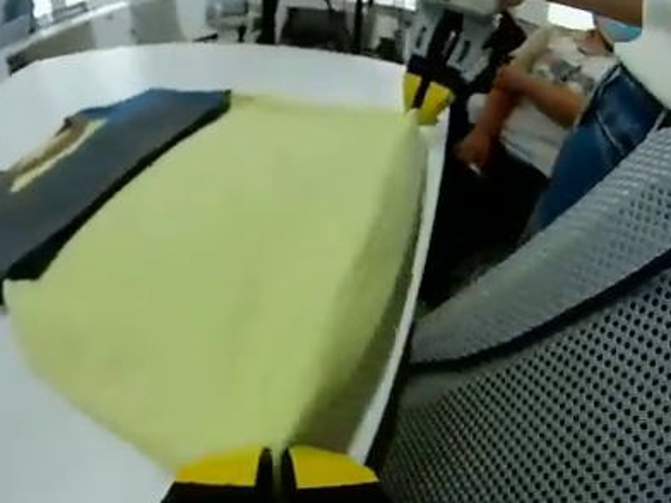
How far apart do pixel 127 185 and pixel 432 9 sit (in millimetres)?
325

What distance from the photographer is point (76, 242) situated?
0.689 ft

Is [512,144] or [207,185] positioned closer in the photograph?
[207,185]

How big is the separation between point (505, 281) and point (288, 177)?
0.591 ft

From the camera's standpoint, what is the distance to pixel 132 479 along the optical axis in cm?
11.6

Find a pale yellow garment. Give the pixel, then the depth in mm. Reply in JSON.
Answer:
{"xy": [225, 266], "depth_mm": 208}

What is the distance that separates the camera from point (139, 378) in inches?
5.89

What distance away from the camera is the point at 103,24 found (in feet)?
6.688

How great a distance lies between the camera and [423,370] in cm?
18.1

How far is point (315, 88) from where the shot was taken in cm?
43.9

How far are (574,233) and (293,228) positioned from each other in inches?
6.58

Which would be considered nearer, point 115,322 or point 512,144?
point 115,322

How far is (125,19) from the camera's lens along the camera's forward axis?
226.3cm

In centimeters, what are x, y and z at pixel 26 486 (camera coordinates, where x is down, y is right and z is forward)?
(11.0, -14.3, 9.6)

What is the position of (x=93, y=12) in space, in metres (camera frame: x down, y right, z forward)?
(-2.236, -1.971, 2.165)

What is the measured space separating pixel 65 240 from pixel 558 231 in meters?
0.300

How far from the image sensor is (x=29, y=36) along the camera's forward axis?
1.905 m
